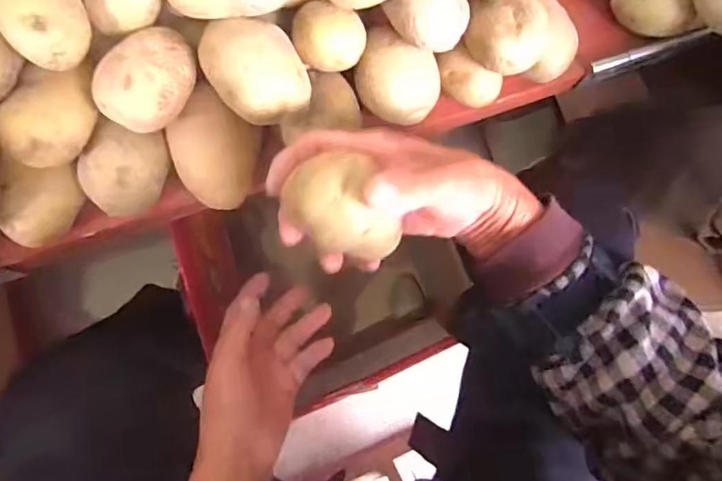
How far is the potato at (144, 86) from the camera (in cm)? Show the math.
Opposite edges: (144, 29), (144, 134)
Actual span ~ 6.5 cm
Span in pixels = 134 - 29 = 105 px
Focal length ~ 510 px
Distance from the camera = focal length * actual span / span in pixels = 510 * 6.5 / 105 = 31.6 cm
